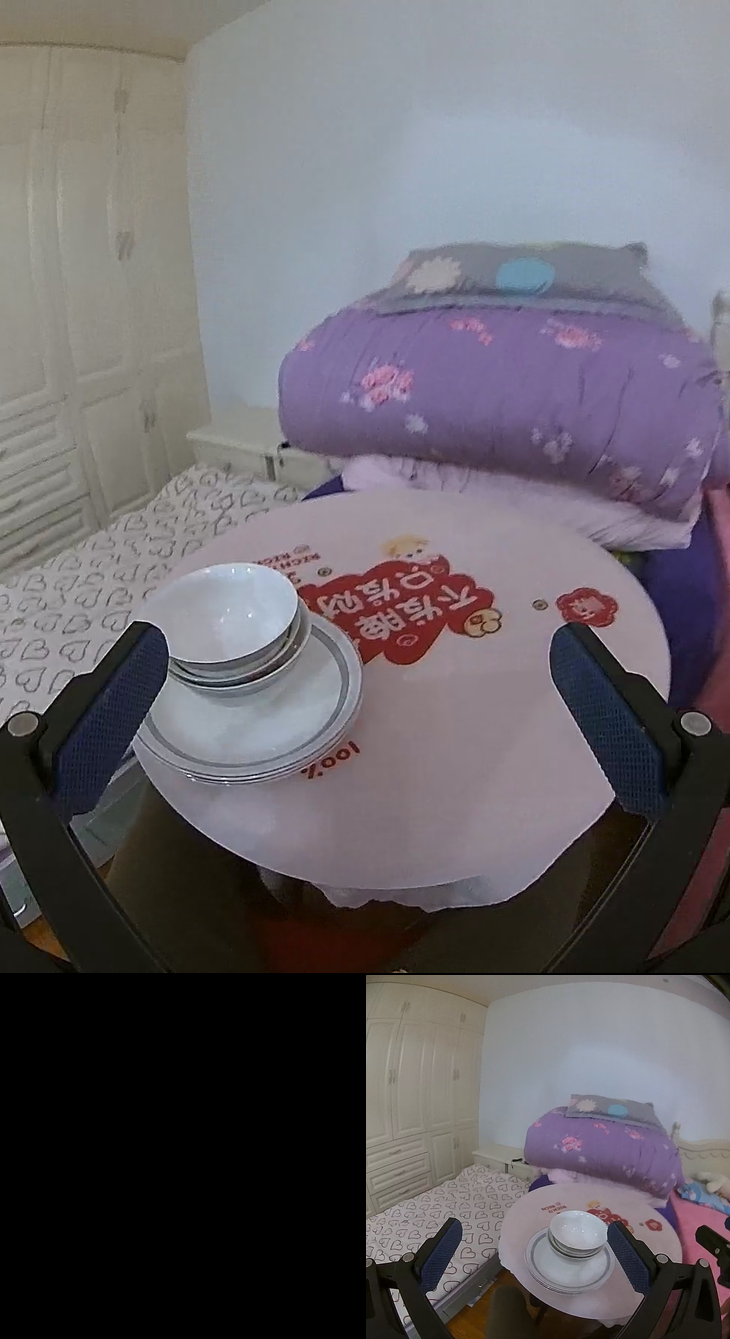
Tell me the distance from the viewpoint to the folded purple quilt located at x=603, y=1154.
97.0 cm.
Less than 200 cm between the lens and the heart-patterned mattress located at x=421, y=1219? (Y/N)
Y.
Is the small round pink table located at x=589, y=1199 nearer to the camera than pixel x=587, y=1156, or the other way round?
The small round pink table located at x=589, y=1199.
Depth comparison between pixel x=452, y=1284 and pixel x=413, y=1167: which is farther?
Pixel x=413, y=1167.
